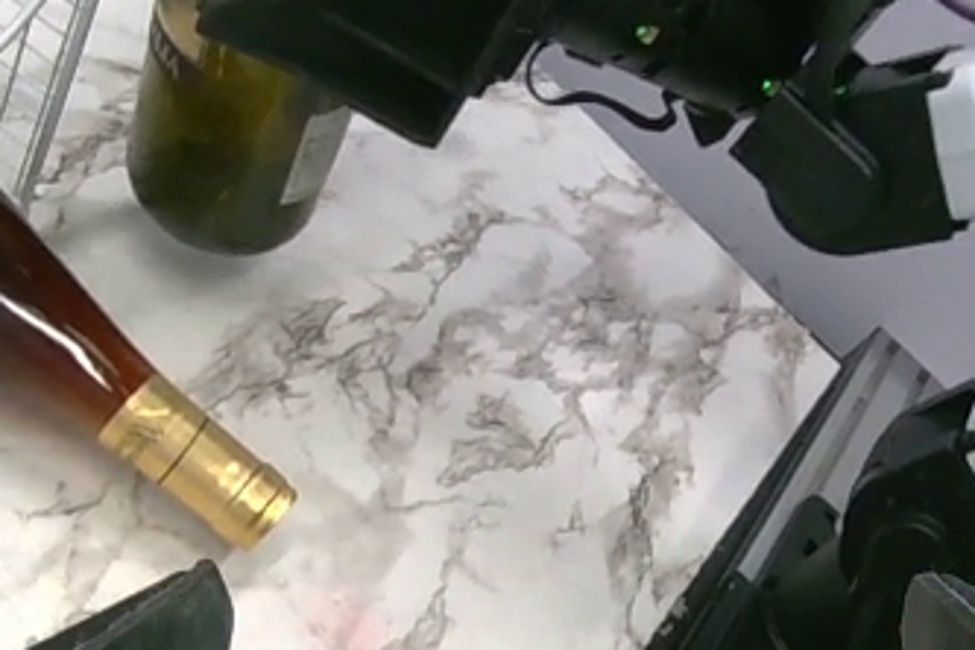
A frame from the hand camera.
<question>Would turning the camera to the right make the gold cap located at (159,434) drift toward the edge of the frame?
A: yes
B: no</question>
<answer>A: yes</answer>
<question>Is 'go left' good advice for getting the gripper to the gold cap located at (159,434), judging by the camera view?
A: yes
B: no</question>
<answer>A: yes</answer>
